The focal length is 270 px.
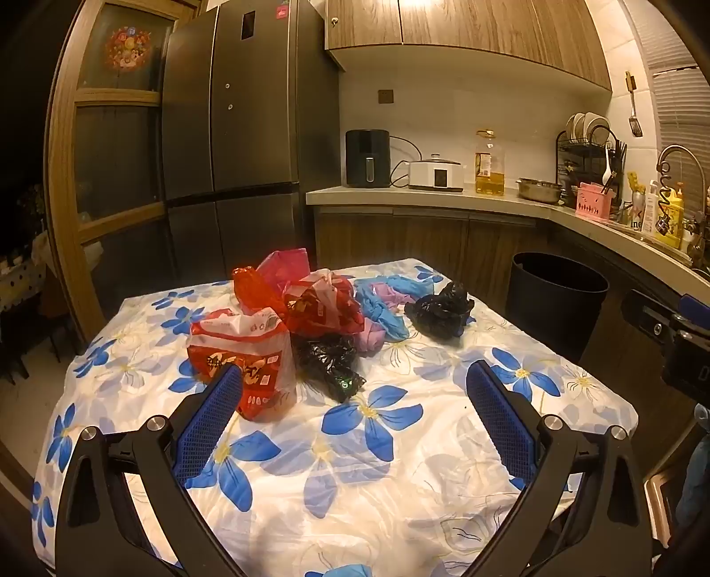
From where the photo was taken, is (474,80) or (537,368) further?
(474,80)

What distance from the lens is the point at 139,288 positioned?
104.9cm

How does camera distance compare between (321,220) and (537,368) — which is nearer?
(537,368)

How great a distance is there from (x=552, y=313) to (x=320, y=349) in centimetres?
38.7

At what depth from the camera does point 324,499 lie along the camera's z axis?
16.4 centimetres

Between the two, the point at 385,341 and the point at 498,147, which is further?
the point at 498,147

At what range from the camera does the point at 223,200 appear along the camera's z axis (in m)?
0.968

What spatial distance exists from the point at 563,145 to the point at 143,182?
227.5 centimetres

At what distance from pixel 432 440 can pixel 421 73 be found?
167.0cm

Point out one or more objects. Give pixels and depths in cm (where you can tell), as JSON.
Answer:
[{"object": "black bin", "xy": [555, 298], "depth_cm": 36.6}, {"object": "red-and-white bag", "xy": [242, 355], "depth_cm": 26.4}, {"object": "oil bottle", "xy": [489, 164], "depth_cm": 110.2}, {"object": "pink bag", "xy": [284, 264], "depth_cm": 39.8}, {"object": "counter", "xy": [422, 198], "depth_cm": 94.1}, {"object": "dish rack", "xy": [586, 147]}]

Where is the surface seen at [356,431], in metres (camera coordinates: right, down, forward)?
(0.003, 0.130, 0.231)

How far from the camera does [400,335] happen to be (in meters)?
0.363

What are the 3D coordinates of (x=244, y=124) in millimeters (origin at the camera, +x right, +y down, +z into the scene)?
(-405, -617, 825)

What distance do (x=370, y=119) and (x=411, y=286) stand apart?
1280mm

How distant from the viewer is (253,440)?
0.680 ft

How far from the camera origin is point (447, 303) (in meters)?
0.337

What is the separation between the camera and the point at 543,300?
0.386 m

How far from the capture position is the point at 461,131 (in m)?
1.245
